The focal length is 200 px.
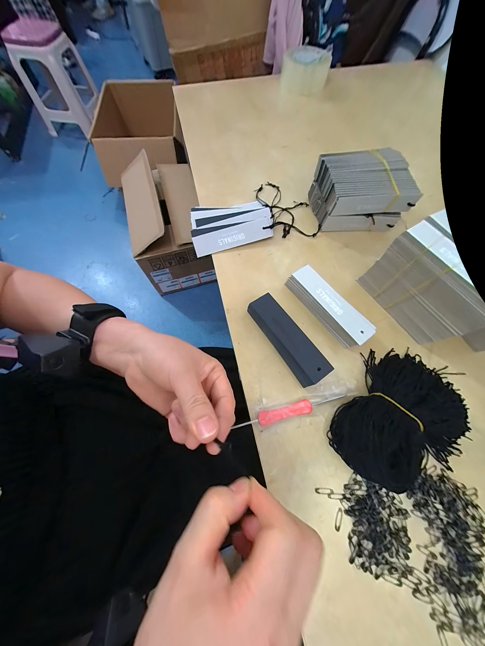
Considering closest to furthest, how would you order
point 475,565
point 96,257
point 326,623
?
point 326,623 → point 475,565 → point 96,257

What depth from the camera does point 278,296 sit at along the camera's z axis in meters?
0.314

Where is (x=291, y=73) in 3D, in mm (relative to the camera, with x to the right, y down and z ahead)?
(119, -604, 495)

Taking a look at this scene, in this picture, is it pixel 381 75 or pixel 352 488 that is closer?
pixel 352 488

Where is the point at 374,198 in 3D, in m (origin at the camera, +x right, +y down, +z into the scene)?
(0.196, -0.187, 0.306)

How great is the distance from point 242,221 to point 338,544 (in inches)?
16.50

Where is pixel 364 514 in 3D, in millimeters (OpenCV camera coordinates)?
(125, 195, 209)

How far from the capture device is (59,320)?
0.244m

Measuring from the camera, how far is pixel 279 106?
48.9cm

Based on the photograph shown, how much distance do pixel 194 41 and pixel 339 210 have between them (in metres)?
0.709

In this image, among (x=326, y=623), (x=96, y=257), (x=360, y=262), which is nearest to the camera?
(x=326, y=623)

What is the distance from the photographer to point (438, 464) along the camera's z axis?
0.234m

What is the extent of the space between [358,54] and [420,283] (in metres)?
0.865

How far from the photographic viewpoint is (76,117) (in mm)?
1712

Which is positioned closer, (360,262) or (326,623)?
(326,623)

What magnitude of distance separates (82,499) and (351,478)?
33.5 cm

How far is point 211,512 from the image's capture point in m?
0.133

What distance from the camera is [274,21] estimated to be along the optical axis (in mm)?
497

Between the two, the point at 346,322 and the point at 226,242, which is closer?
the point at 346,322

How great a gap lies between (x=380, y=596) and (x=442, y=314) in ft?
0.942

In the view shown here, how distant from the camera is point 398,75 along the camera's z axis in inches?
22.65

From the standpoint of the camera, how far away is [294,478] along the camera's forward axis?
221 mm

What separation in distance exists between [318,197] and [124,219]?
1.473 metres
